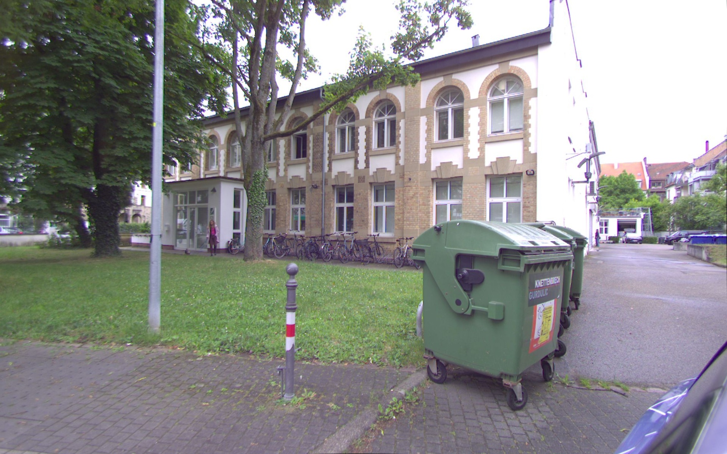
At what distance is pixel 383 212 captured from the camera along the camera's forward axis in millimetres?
16326

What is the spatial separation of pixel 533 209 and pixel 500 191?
1625 mm

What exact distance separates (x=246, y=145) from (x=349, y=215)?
8883mm

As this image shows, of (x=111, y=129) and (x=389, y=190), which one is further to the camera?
(x=389, y=190)

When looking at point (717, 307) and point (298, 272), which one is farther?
point (298, 272)

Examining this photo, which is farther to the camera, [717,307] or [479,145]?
[479,145]

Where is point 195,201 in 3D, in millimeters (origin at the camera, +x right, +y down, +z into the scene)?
(-10141, -1283, 23416)

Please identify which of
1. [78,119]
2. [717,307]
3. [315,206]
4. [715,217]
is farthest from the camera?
[715,217]

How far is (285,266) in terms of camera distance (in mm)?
10547

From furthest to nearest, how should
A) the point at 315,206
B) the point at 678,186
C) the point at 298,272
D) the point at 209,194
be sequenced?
the point at 678,186 → the point at 209,194 → the point at 315,206 → the point at 298,272

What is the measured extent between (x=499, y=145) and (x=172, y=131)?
1152 cm

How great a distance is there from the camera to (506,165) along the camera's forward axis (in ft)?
43.1

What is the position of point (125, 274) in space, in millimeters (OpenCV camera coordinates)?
(-5499, 1184, 8848)

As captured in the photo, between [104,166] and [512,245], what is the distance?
16119 millimetres

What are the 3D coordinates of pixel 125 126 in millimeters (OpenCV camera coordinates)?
(-7841, -3129, 12649)

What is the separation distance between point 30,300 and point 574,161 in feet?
54.8

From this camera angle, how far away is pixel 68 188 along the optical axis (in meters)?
12.0

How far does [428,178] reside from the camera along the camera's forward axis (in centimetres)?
1487

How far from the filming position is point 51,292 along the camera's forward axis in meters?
6.88

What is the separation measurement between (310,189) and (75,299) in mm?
12850

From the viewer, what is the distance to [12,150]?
1274 centimetres

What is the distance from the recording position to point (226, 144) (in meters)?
22.1

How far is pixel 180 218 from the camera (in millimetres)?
24810
